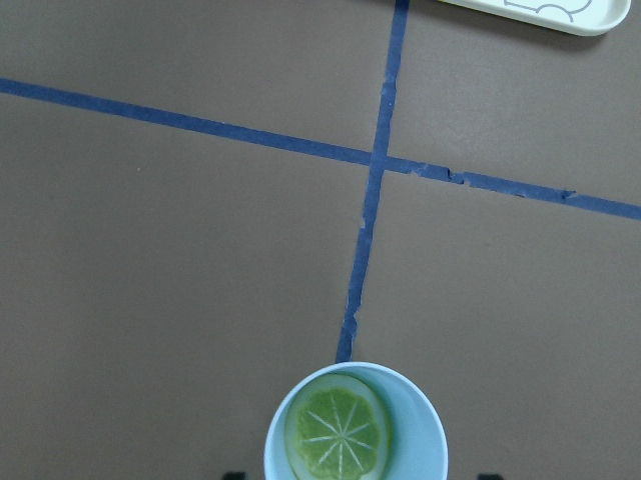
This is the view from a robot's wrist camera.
pixel <442, 248> camera distance: 29.6 cm
closest to lens, pixel <378, 98> or pixel <28, 371>: pixel <28, 371>
pixel <584, 317> z-depth: 29.3 cm
